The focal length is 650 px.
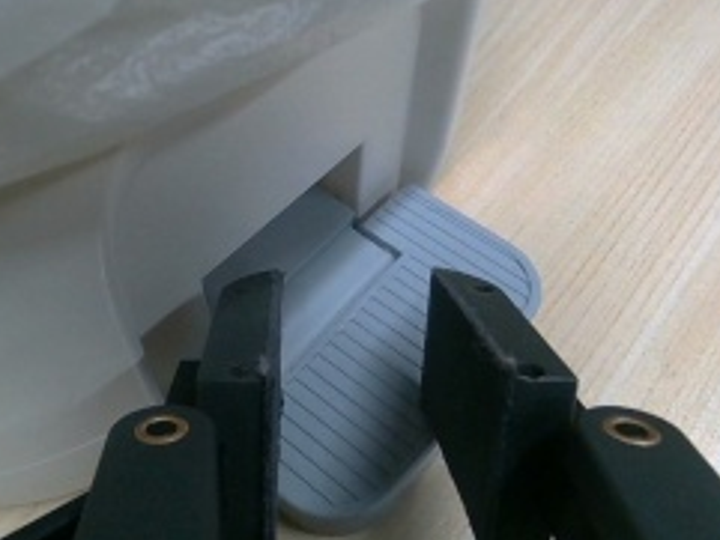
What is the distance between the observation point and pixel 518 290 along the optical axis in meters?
0.12

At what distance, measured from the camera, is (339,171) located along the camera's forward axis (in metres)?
0.12

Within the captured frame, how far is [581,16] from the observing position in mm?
204

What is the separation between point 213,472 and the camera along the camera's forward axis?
0.06 m

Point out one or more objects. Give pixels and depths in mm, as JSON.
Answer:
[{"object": "grey ribbed pedal", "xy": [383, 374], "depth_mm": 110}]

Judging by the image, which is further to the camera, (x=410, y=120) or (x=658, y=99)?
(x=658, y=99)

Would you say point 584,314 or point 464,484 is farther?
point 584,314

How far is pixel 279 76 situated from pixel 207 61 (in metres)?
0.03

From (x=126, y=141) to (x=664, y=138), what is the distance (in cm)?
14.9

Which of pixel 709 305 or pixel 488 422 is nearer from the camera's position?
pixel 488 422

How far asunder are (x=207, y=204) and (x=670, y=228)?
0.11 metres

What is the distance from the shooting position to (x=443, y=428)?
9.1 cm

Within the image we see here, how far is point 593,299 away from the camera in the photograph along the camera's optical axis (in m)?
0.14

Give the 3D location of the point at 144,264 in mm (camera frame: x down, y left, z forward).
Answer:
(-1, 28, 80)

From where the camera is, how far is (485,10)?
207 millimetres

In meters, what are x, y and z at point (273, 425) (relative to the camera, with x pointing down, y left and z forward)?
(0.018, 0.010, 0.074)

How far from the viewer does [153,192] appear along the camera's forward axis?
74mm

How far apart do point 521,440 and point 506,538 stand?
0.01 metres
